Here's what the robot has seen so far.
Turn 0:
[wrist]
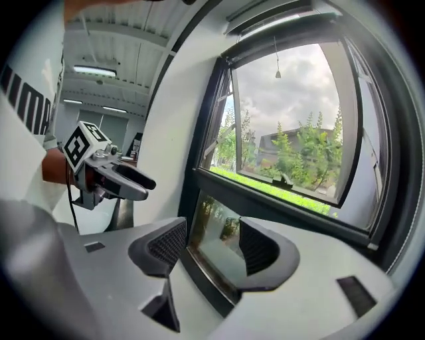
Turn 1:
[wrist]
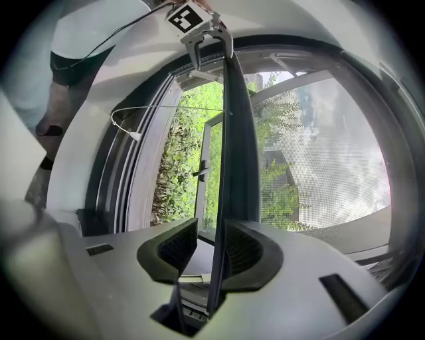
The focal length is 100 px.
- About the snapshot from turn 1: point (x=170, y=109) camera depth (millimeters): 374
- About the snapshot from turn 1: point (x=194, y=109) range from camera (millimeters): 712
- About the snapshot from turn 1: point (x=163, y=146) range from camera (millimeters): 353
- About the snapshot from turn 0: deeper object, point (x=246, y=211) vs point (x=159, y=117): point (x=159, y=117)
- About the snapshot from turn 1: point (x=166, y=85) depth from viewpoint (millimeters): 301
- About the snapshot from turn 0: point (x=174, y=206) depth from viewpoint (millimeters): 526
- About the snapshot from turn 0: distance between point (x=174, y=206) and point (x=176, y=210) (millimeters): 30
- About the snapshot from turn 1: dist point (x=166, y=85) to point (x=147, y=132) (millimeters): 221
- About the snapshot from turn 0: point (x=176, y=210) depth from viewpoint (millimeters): 537
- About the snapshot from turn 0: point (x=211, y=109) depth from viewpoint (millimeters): 483
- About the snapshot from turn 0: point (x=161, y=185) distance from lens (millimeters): 456
